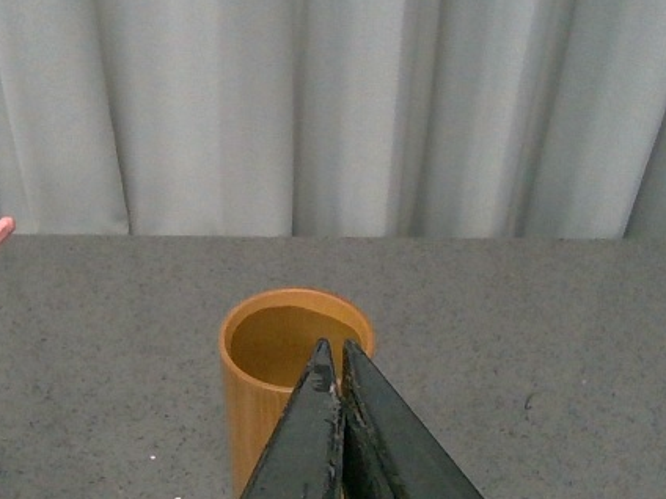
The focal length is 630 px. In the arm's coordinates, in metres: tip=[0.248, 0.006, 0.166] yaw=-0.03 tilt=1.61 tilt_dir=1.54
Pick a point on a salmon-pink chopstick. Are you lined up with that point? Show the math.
Salmon-pink chopstick: at (0, 231)
Going straight down, the gripper lands: below the picture
Offset right in the picture ≈ -0.136 m
Offset up in the picture ≈ 0.177 m
Picture right, in the arm's axes = (cos(yaw), sin(yaw)) = (cos(-0.03), sin(-0.03)) = (1.000, -0.030)
Picture up, in the arm's axes = (-sin(yaw), cos(yaw)) = (0.030, 1.000)
Move = offset right · picture right + offset up · picture up = -0.136 · (1.000, -0.030) + 0.177 · (0.030, 1.000) = (-0.131, 0.181) m
New position = tip + move = (0.248, 0.006) + (-0.131, 0.181) = (0.117, 0.187) m
Distance to move = √((-0.131)² + 0.181²) = 0.223 m
Lined up (within 0.02 m)? 0.223 ≥ 0.02, so no
